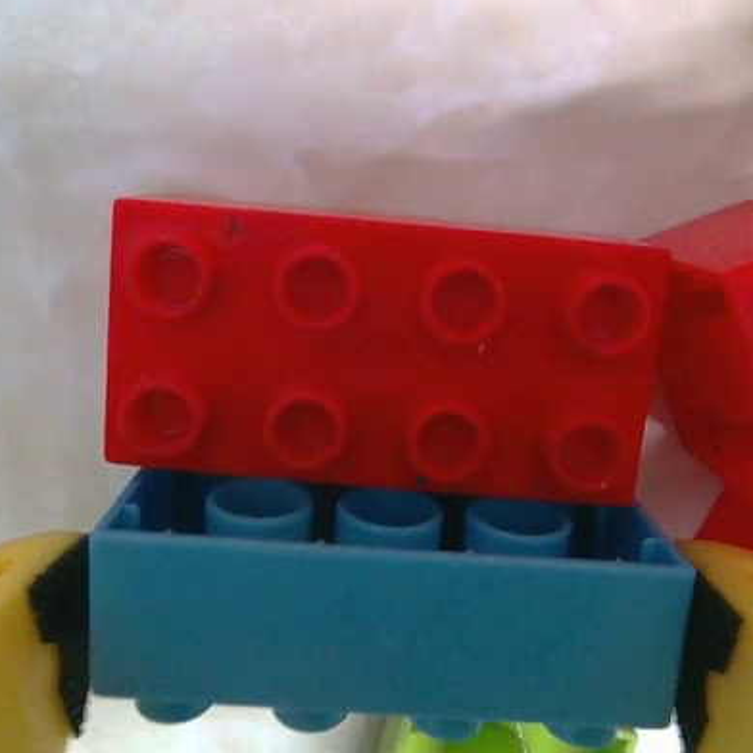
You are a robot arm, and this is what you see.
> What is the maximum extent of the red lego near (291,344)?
roughly 62 mm
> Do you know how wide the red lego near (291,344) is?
roughly 31 mm
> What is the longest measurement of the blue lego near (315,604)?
roughly 61 mm
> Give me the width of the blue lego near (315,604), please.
roughly 23 mm
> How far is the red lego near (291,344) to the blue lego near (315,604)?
roughly 27 mm
